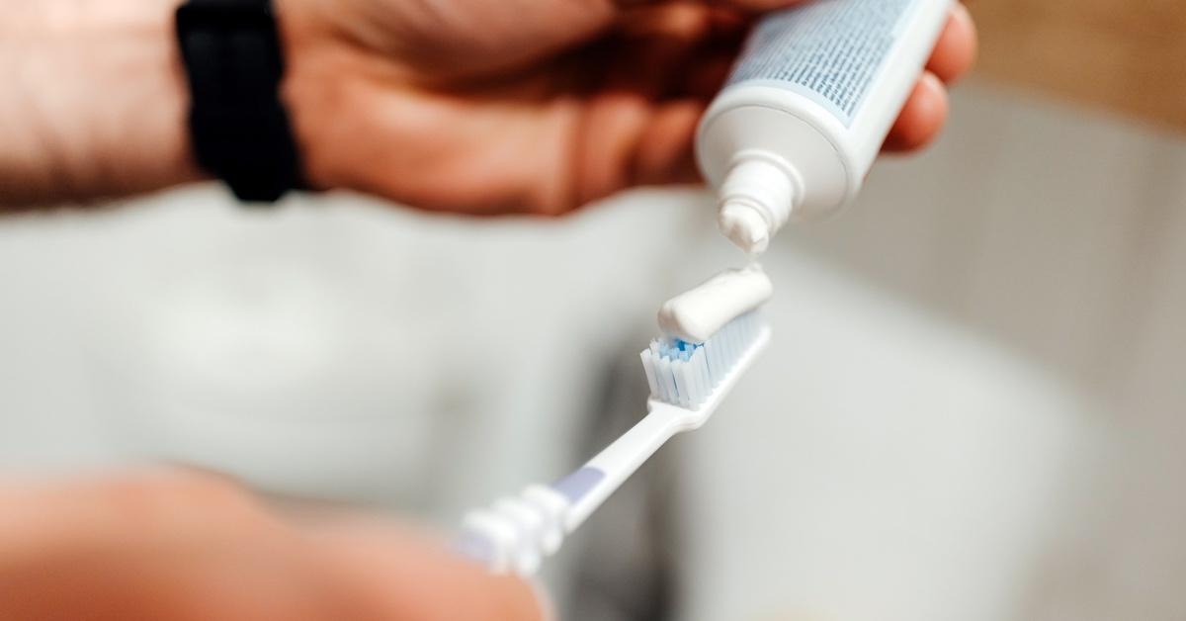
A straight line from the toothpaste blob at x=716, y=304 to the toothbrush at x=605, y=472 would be 4.9 centimeters long.
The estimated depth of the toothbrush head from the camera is 30.8 centimeters.
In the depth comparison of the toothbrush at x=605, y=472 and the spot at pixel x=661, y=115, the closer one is the toothbrush at x=605, y=472.
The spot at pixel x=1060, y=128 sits 43.6 centimeters from the camera.
